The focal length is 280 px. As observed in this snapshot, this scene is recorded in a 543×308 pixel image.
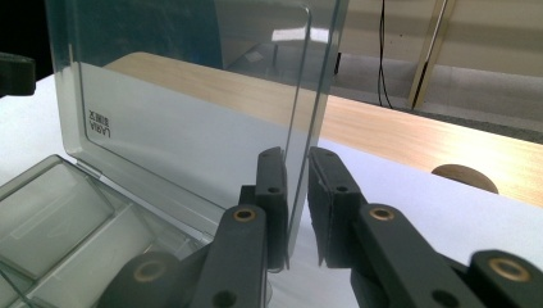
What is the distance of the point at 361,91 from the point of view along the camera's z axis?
155.5 cm

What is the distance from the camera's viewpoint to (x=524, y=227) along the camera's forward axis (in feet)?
0.588

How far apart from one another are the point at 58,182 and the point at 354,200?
230 millimetres

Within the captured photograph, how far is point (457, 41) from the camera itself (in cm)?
110.5

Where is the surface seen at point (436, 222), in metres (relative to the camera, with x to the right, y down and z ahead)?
(0.112, 0.047, 0.187)

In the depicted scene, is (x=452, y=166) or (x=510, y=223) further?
(x=452, y=166)

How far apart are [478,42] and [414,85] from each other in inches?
11.13

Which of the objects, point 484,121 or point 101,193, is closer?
point 101,193

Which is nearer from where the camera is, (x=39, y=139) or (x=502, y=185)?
(x=502, y=185)

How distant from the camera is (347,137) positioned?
29.1 centimetres

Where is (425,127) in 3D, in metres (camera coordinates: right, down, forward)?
(0.163, -0.027, 0.291)

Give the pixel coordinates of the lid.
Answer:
[192, 96]

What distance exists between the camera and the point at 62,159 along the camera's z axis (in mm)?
209

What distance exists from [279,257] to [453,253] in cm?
14.8

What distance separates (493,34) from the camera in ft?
3.394

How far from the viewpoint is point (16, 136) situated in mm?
305

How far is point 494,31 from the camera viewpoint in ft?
3.378

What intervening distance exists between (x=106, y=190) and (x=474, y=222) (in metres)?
0.249
